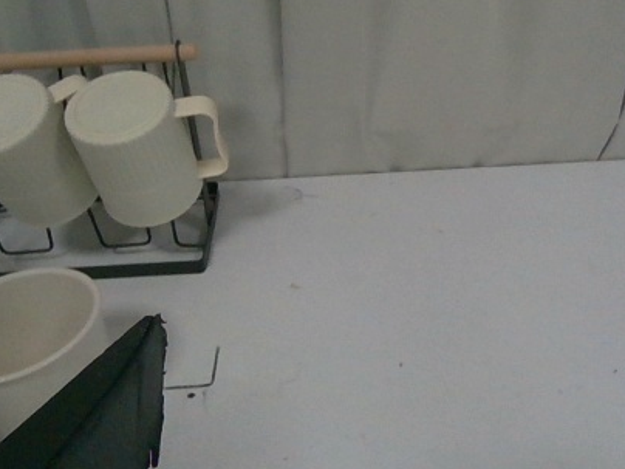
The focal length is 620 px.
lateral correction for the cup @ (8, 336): Left
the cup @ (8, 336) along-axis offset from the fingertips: 0.210m
